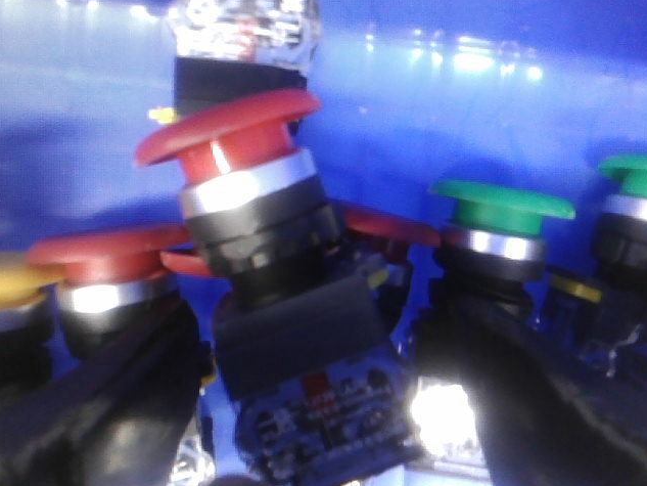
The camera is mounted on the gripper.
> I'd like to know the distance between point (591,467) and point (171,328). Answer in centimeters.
7.3 centimeters.
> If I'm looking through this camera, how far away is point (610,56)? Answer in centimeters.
16.0 centimeters.
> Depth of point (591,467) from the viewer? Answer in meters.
0.064 meters.
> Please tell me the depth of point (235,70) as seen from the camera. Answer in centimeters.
11.9 centimeters.
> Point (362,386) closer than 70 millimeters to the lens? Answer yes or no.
No.
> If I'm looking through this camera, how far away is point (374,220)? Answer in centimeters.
11.8 centimeters.
